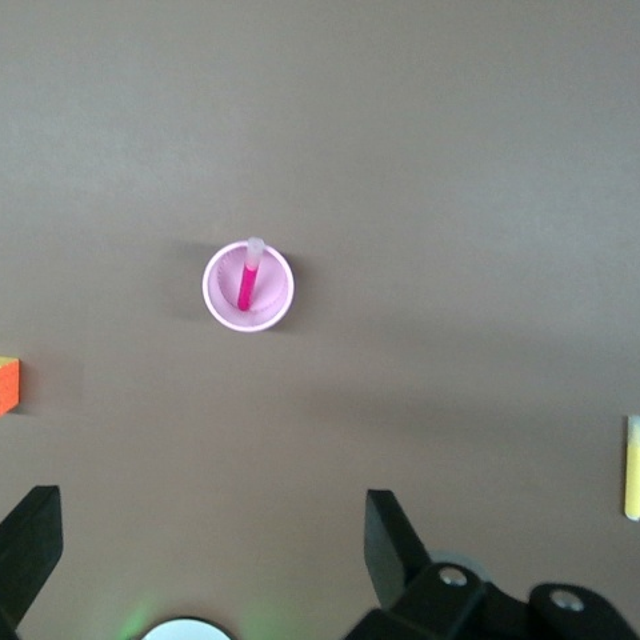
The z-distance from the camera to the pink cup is 552mm.
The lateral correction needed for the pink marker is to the right.
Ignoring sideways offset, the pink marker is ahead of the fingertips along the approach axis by 346mm.
